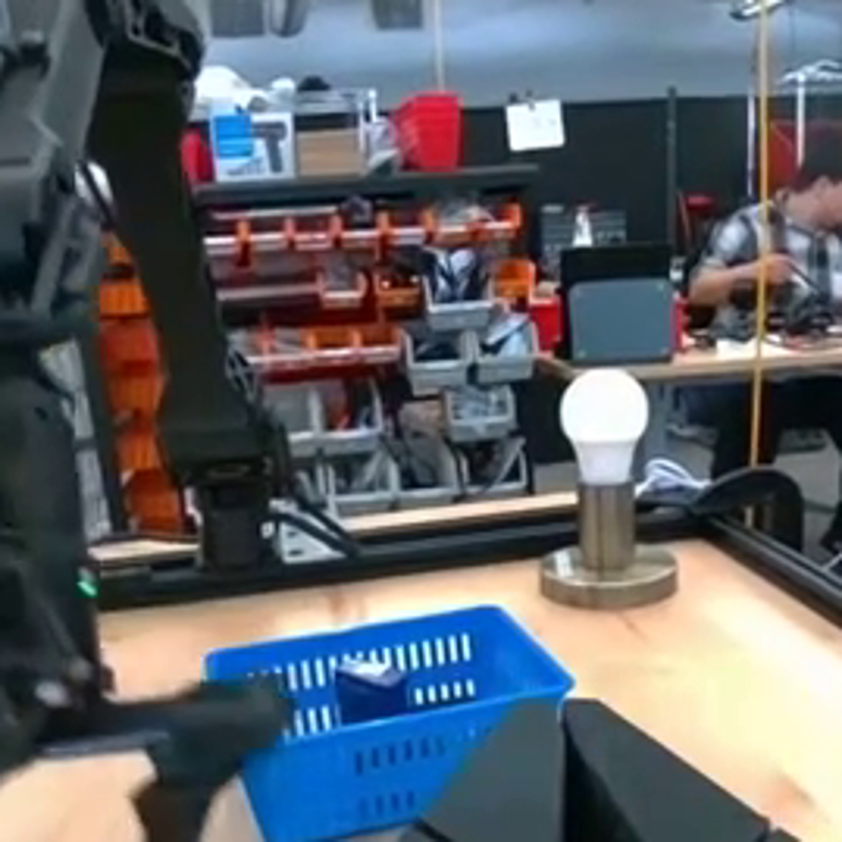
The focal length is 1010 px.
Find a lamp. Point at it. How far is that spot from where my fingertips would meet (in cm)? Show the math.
Where the fingertips would meet: pixel (554, 737), depth ~ 10.9 cm
Lamp: pixel (608, 574), depth ~ 70.1 cm
Ahead = object depth - fingertip depth = 70.1 - 10.9 = 59.2 cm
Right of the fingertips ~ 9.5 cm
Down from the fingertips ~ -1.2 cm
Straight-line distance = sqrt(ahead**2 + right**2 + down**2) = sqrt(59.2**2 + 9.5**2 + (-1.2)**2) = 60.0 cm
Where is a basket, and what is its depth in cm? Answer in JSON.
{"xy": [349, 780], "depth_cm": 43.0}
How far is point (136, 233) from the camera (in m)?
0.597
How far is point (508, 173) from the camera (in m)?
2.341
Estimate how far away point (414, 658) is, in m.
0.529
